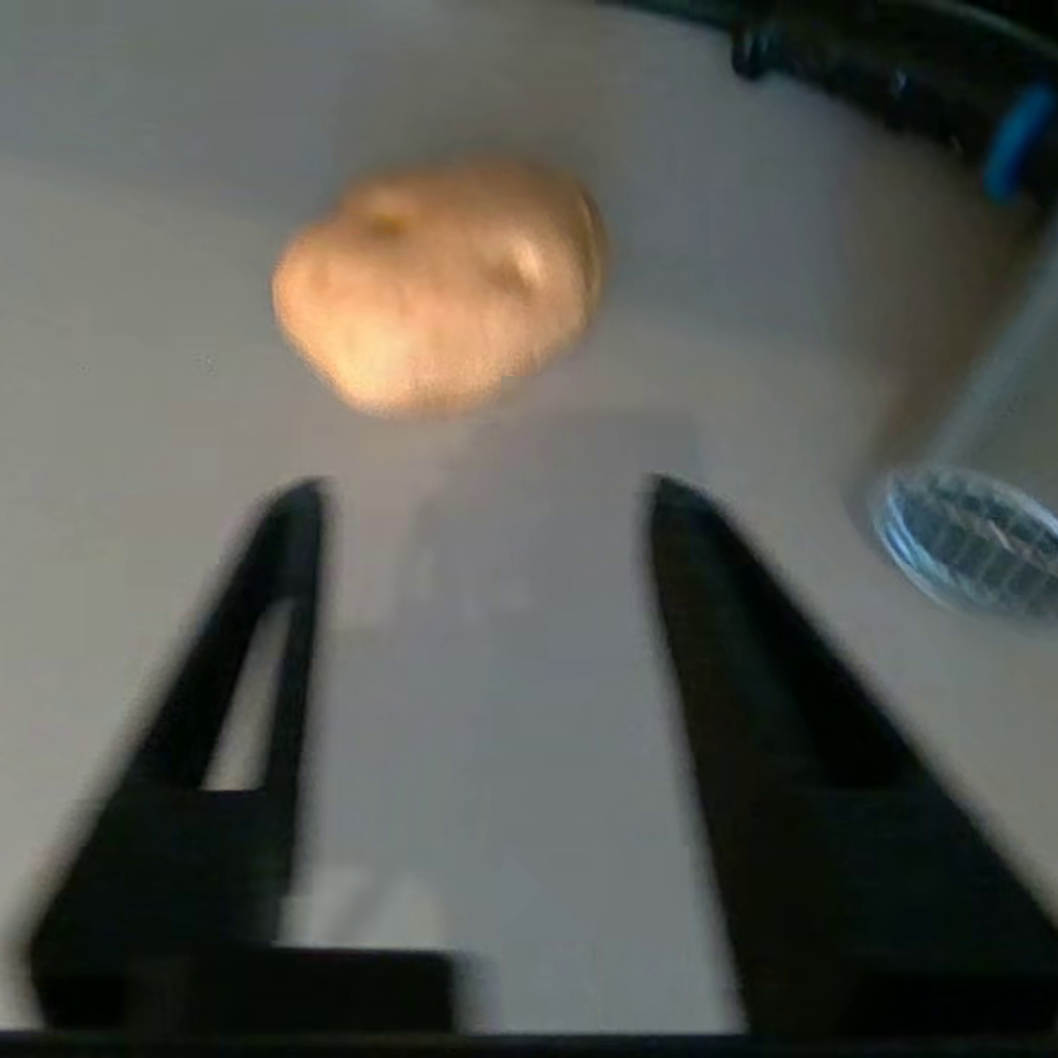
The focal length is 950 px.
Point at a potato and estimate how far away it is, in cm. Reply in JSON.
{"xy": [441, 284], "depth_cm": 24.2}
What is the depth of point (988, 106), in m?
0.256
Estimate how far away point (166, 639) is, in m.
0.240
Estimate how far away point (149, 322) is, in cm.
28.0
